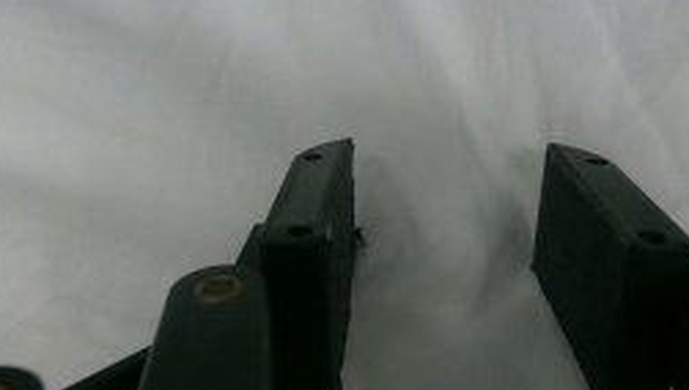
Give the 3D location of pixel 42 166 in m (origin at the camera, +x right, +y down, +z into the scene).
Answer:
(-0.074, -0.007, 0.153)

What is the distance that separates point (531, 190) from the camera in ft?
0.47

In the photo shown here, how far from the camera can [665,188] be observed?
140 mm

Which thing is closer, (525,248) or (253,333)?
(253,333)

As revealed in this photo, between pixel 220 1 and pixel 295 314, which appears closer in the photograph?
pixel 295 314

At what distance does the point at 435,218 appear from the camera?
5.73 inches

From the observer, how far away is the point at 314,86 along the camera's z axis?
0.16m

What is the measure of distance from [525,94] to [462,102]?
0.02 m

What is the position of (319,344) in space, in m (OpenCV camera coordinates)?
(-0.003, 0.020, 0.081)

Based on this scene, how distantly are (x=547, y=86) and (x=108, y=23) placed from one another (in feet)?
0.39

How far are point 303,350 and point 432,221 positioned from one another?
0.233ft

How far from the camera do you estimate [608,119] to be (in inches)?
5.85

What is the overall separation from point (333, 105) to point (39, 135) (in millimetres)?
74

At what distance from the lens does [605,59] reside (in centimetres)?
15.3

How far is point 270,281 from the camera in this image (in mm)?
78

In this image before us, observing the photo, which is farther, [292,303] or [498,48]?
[498,48]

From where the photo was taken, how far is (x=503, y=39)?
0.508 ft

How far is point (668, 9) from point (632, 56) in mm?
17

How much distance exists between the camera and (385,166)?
151 millimetres

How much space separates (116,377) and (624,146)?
0.13m

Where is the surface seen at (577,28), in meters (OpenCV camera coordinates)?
(0.063, -0.045, 0.155)
